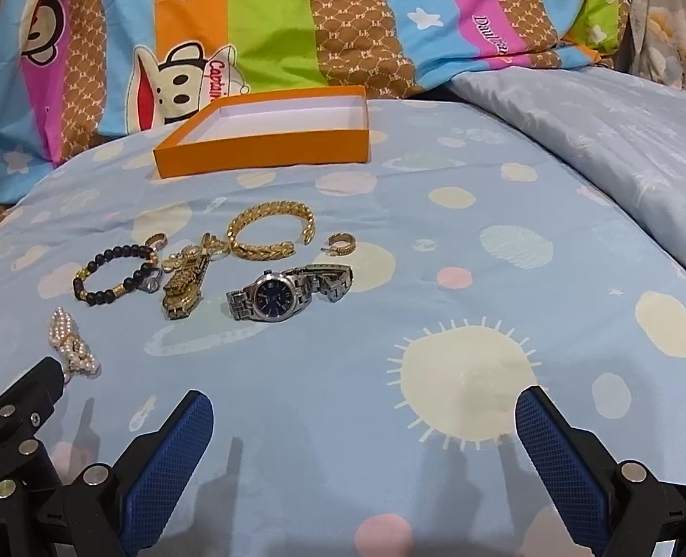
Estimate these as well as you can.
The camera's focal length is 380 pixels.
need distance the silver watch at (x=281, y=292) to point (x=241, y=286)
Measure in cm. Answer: Approximately 3.5 cm.
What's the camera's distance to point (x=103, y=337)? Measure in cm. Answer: Approximately 18.4 cm.
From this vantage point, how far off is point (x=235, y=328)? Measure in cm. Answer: Approximately 18.5 cm.
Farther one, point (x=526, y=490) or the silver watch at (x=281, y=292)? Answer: The silver watch at (x=281, y=292).
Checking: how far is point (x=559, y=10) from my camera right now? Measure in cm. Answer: Approximately 58.1 cm.
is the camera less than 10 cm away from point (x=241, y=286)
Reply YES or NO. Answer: NO.
